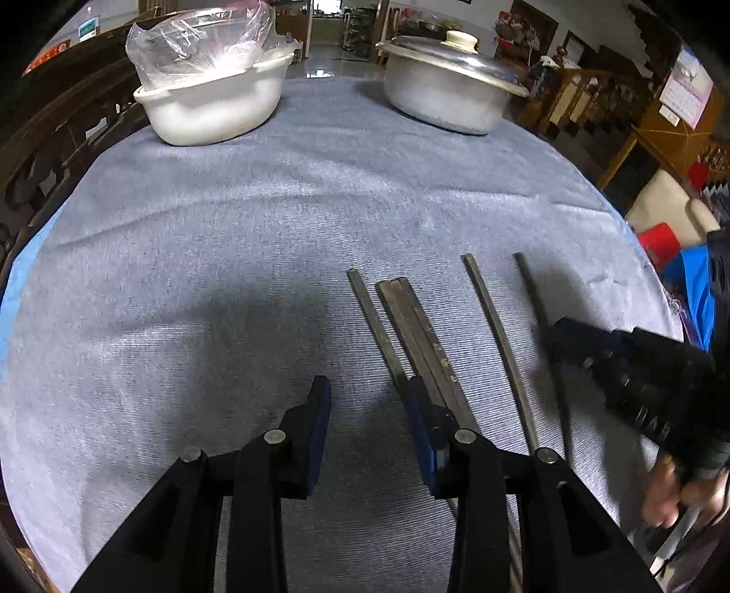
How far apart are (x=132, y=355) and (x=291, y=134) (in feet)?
0.803

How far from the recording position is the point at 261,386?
0.403 feet

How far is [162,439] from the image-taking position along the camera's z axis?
100mm

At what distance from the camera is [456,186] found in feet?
0.742

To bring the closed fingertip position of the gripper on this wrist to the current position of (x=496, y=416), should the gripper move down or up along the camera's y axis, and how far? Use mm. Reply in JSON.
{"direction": "down", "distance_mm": 21}

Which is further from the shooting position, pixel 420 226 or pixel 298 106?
pixel 298 106

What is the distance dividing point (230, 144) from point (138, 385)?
232 mm

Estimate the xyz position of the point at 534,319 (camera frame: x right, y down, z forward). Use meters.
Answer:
(0.116, 0.004, 0.167)

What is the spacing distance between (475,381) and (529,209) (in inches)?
7.96

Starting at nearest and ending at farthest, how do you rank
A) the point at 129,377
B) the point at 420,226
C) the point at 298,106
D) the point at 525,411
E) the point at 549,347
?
the point at 129,377
the point at 525,411
the point at 549,347
the point at 420,226
the point at 298,106

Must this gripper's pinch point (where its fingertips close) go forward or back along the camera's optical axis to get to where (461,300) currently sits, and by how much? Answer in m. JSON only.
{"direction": "forward", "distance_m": 0.033}

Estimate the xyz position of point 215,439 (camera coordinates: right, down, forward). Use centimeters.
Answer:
(-6.9, 5.8, 10.7)

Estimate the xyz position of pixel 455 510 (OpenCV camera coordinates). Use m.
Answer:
(0.044, 0.095, 0.106)

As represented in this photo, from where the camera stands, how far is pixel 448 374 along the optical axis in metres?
0.139

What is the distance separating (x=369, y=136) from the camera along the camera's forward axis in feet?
0.825

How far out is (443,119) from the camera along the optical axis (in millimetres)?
281

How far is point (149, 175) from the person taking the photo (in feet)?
0.610

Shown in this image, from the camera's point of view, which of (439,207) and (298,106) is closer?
(439,207)

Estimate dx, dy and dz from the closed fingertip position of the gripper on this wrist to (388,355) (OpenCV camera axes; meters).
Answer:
(0.012, -0.013, 0.010)

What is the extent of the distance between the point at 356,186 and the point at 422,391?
163 millimetres

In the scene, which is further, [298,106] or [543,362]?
[298,106]

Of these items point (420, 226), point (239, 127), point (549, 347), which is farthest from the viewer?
point (239, 127)

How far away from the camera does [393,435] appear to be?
0.398ft

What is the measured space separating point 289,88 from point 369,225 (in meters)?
0.347

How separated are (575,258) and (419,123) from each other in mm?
247

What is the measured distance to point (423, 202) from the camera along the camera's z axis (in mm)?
204

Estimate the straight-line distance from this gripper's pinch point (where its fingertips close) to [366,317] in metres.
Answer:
0.037
